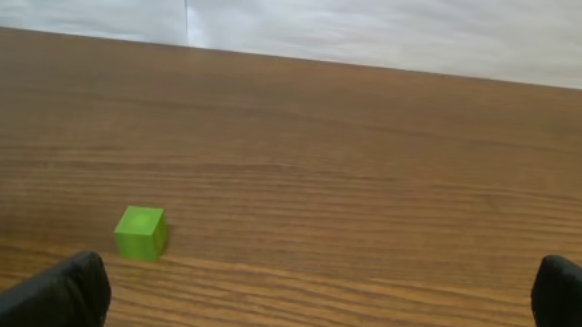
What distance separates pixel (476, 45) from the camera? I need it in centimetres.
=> 58.2
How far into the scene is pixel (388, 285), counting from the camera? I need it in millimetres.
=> 308
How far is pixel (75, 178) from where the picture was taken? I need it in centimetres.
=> 39.0
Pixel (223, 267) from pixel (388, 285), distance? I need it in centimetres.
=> 11.8
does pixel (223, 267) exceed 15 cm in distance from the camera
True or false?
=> true
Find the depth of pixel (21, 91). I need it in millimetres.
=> 508
